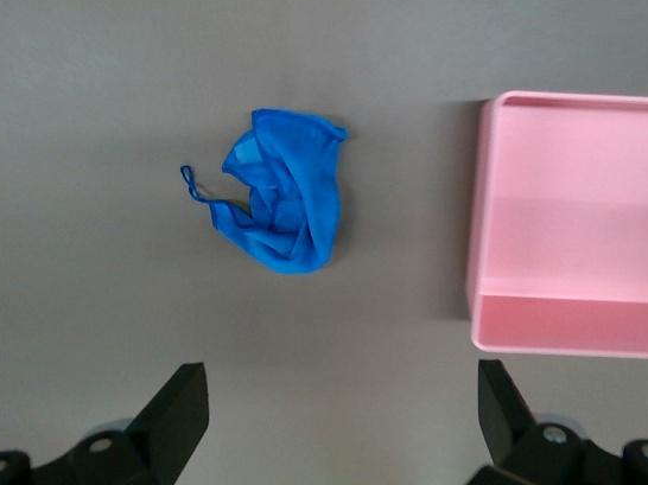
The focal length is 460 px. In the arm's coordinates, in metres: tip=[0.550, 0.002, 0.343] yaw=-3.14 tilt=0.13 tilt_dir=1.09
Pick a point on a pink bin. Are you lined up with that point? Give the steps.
Pink bin: pixel (611, 229)
Spot straight below the gripper: (379, 183)
Offset right in the picture ≈ 0.253 m
Offset up in the picture ≈ -0.048 m
Picture right, in the arm's axes = (cos(yaw), sin(yaw)) = (cos(-3.14), sin(-3.14)) = (-1.000, -0.002)
Picture up, in the arm's axes = (-sin(yaw), cos(yaw)) = (0.002, -1.000)
Move = offset right × picture right + offset up × picture up = 0.253 × (-1.000, -0.002) + (-0.048) × (0.002, -1.000) = (-0.253, 0.047) m
Target = tip + move = (0.550, 0.002) + (-0.253, 0.047) = (0.297, 0.049) m
Length of the move = √((-0.253)² + 0.047²) = 0.257 m
Lined up (within 0.02 m)? 0.257 ≥ 0.02, so no
